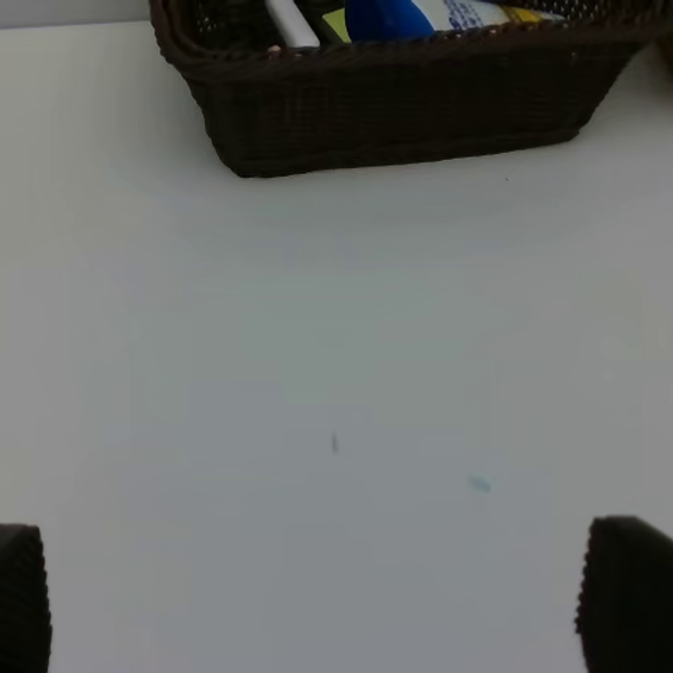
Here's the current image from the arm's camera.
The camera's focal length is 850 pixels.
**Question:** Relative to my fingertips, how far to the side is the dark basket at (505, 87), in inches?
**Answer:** For the dark basket at (505, 87): 5.0 inches right.

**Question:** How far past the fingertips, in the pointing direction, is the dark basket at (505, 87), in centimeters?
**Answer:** 42.3 centimeters forward.

